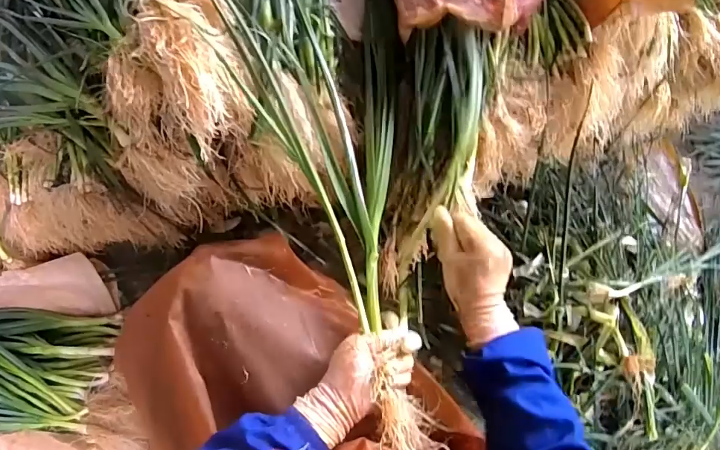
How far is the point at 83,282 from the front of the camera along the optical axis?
780mm

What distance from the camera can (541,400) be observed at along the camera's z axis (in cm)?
41.7

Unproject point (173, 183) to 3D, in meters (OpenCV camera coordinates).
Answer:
(-0.226, -0.056, 0.527)

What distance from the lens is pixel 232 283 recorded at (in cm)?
50.1

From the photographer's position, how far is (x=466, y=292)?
467 millimetres

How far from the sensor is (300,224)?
0.864m

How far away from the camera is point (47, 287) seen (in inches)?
29.46

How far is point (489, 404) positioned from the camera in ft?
1.441

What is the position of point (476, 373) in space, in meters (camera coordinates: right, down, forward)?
(0.124, 0.150, 0.449)

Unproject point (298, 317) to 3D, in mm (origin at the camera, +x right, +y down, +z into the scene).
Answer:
(-70, 106, 512)

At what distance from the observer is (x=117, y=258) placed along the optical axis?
2.812ft

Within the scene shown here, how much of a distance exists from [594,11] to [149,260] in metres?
0.936

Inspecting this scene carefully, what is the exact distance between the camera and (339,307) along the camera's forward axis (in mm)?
553
